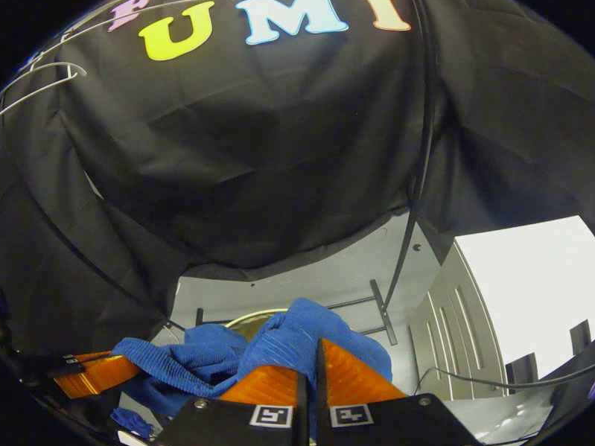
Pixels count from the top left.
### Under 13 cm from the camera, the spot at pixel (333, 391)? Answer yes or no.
Yes.

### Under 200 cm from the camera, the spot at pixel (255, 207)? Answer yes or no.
Yes.

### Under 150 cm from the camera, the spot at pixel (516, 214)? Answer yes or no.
Yes.

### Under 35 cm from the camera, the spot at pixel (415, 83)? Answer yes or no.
No.

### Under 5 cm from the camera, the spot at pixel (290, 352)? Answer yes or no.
No.

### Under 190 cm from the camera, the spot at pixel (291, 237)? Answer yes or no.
Yes.

